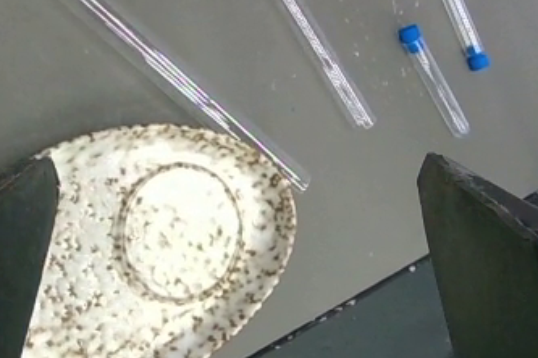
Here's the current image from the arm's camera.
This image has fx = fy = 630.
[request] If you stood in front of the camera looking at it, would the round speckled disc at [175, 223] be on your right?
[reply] yes
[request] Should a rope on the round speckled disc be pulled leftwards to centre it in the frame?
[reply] no
